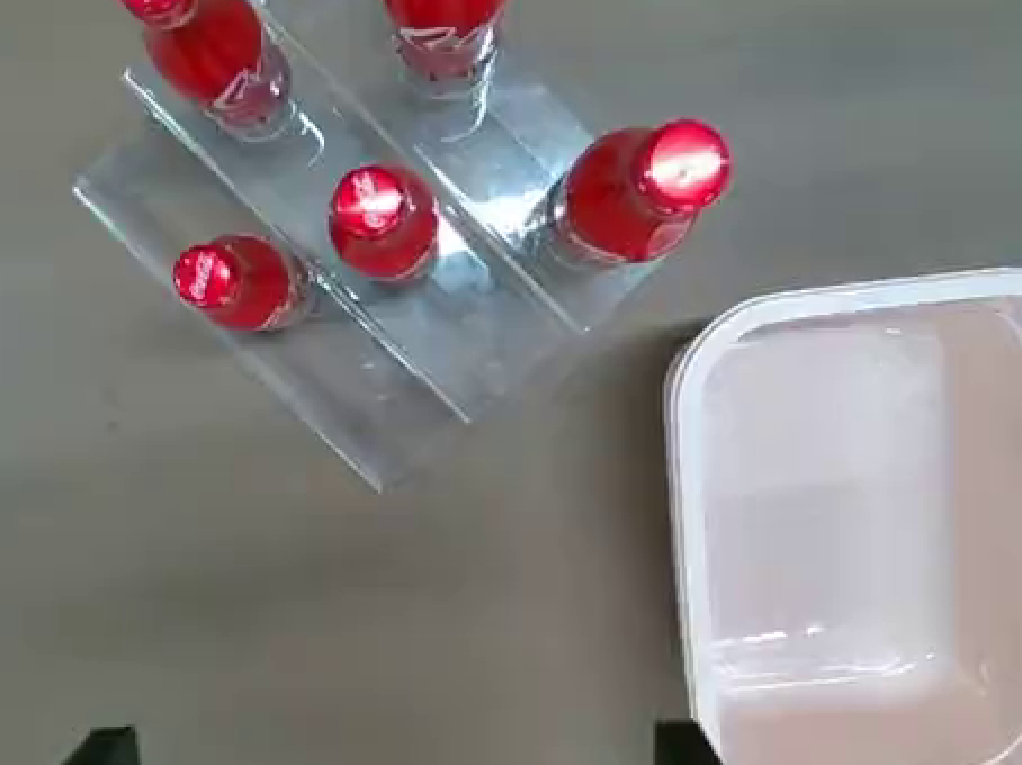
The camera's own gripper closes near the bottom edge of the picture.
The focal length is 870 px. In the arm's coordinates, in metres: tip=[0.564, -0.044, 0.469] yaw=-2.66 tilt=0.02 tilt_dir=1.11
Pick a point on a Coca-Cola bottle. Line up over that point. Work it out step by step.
Coca-Cola bottle: pixel (248, 284)
Where the gripper would land: (456, 417)
Error right in the picture ≈ -0.093 m
Error up in the picture ≈ 0.087 m
Picture right, in the arm's axes = (cos(yaw), sin(yaw)) = (cos(-2.66), sin(-2.66)) = (-0.886, -0.463)
Picture up, in the arm's axes = (-sin(yaw), cos(yaw)) = (0.463, -0.886)
Move = error right × picture right + error up × picture up = -0.093 × (-0.886, -0.463) + 0.087 × (0.463, -0.886) = (0.123, -0.034) m
New position = tip + move = (0.564, -0.044) + (0.123, -0.034) = (0.687, -0.078) m
Distance to move = √(0.123² + (-0.034)²) = 0.128 m
Already lined up (within 0.02 m)? 0.128 ≥ 0.02, so no
